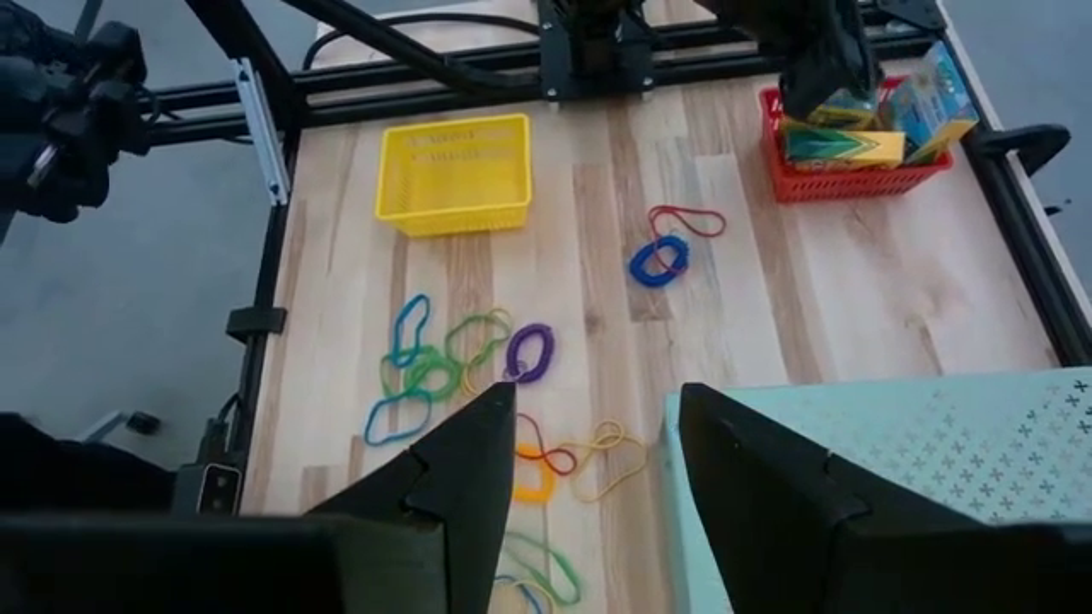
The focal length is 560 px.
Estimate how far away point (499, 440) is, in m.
0.086
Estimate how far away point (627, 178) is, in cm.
59.2
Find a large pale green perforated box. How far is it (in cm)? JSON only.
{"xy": [888, 461], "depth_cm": 32.6}
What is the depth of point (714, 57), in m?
0.628
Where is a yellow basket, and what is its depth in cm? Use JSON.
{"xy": [454, 171], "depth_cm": 60.8}
